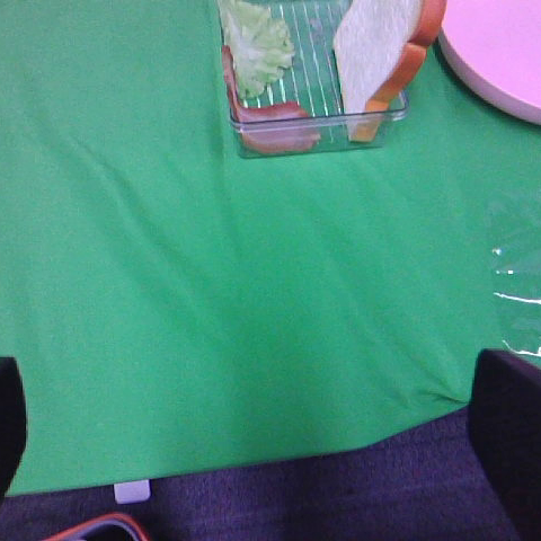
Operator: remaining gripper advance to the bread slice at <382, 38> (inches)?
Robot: About 12.6 inches
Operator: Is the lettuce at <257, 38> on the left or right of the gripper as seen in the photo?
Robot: Right
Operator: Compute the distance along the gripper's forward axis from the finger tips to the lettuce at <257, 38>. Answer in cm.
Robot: About 42.0 centimetres
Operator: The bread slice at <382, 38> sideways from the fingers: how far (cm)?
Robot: 10.1 centimetres right
